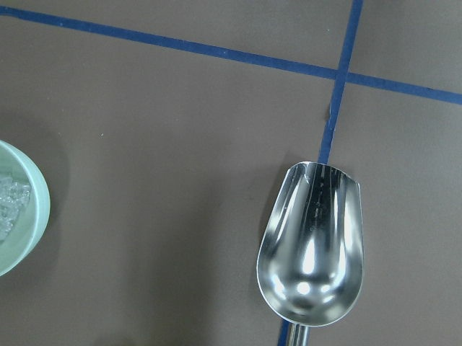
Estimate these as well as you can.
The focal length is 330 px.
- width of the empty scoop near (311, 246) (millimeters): 96
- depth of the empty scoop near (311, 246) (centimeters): 31.5
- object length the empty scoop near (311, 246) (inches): 5.9
